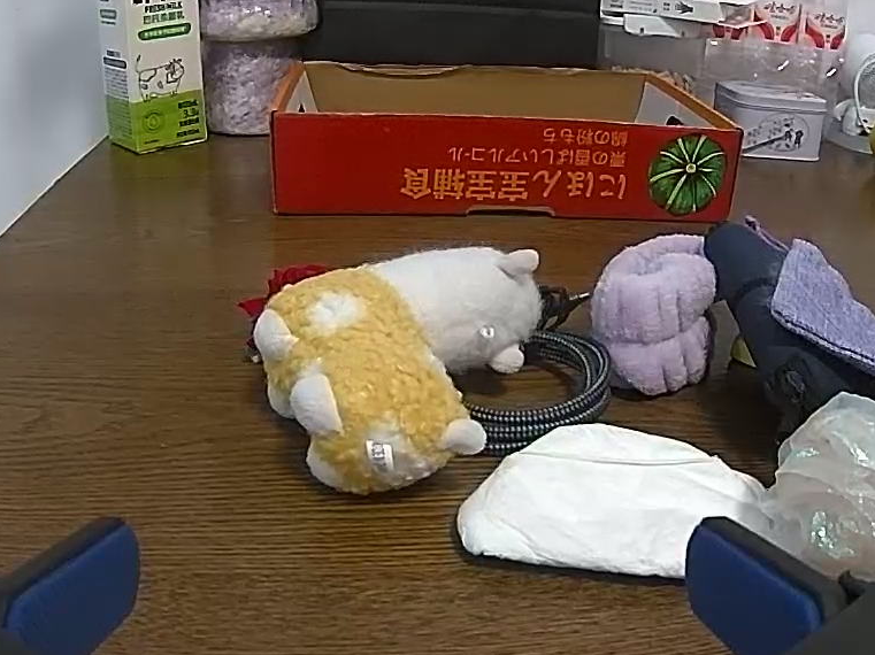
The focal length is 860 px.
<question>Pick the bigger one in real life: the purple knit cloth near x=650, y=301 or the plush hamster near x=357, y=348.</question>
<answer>The plush hamster</answer>
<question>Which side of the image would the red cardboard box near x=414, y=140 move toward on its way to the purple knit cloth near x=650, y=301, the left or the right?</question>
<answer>Right</answer>
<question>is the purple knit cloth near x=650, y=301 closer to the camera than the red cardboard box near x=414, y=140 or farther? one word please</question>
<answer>Closer</answer>
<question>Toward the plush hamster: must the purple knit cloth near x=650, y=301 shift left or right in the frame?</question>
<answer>Left</answer>
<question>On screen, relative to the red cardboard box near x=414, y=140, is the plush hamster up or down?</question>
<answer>Down</answer>
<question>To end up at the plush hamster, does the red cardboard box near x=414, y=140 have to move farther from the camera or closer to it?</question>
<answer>Closer</answer>
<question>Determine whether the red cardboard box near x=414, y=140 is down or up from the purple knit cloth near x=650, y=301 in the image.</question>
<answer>Up</answer>
